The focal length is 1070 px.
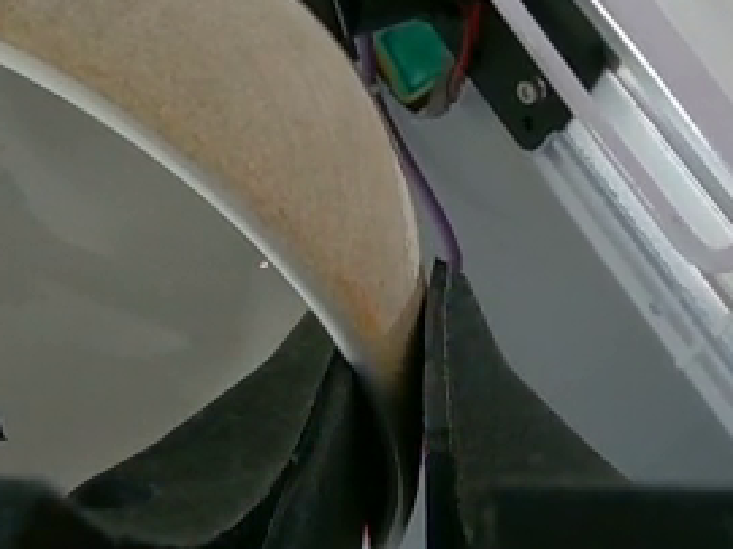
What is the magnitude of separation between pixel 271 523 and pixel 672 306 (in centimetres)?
38.8

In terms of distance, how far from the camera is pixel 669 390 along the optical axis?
45.6 cm

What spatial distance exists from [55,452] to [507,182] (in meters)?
0.344

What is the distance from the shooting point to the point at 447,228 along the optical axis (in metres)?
0.554

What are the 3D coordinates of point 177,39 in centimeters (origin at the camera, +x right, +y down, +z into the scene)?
(-2.0, -2.5, 11.2)

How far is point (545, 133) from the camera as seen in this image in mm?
449

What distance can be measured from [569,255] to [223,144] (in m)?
0.386

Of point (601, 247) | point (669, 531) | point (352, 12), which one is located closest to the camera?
point (669, 531)

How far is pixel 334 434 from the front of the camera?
90 mm

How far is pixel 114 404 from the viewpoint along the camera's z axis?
18.3cm

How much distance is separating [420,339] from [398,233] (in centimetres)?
1.5

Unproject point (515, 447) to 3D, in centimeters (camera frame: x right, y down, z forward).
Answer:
(1.2, 1.3, 8.4)

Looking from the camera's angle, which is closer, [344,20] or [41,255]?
[41,255]

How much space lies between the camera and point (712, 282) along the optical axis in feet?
1.342

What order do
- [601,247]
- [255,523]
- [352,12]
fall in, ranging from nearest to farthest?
1. [255,523]
2. [352,12]
3. [601,247]

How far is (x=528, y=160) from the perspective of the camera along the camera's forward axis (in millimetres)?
476

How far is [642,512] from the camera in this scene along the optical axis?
0.110ft

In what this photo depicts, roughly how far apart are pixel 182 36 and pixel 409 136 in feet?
1.456

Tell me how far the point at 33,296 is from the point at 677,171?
0.287 m

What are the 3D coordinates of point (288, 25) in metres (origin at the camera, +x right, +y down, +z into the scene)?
(-0.010, -0.031, 0.131)

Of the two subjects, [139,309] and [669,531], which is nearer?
[669,531]

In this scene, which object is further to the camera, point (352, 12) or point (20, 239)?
point (352, 12)

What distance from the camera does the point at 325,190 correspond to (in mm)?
116
